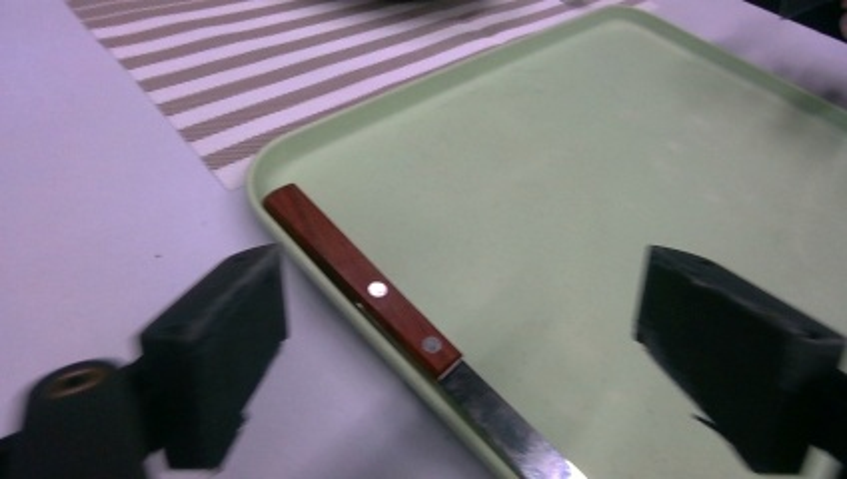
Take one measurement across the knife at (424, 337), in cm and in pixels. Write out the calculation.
True size ~ 1.3 cm
Edges: (408, 354), (435, 327)
Size in pixels = sqrt((435 - 408)**2 + (354 - 327)**2) = 38 px
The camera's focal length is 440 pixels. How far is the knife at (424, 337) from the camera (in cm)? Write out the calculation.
Depth = focal length * true size / size in pixels = 440 * 1.3 / 38 = 15.1 cm
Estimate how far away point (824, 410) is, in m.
0.061
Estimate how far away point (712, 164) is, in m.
0.263
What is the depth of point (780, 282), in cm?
20.9
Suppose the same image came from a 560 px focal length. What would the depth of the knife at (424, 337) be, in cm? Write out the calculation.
Depth = focal length * true size / size in pixels = 560 * 1.3 / 38 = 19.2 cm
